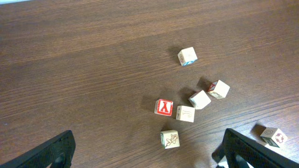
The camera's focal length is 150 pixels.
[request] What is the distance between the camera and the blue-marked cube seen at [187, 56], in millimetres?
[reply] about 343 millimeters
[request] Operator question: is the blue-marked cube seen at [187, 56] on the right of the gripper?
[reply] yes
